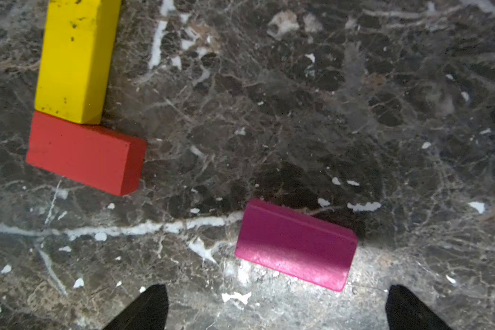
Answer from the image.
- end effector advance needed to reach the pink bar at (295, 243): 0.031 meters
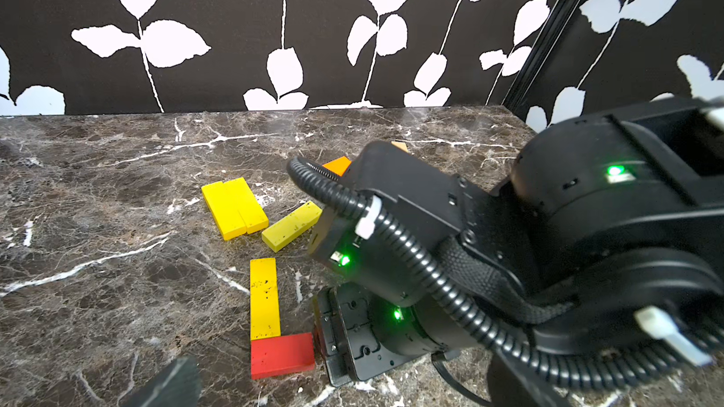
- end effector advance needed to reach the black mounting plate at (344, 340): 0.090 meters
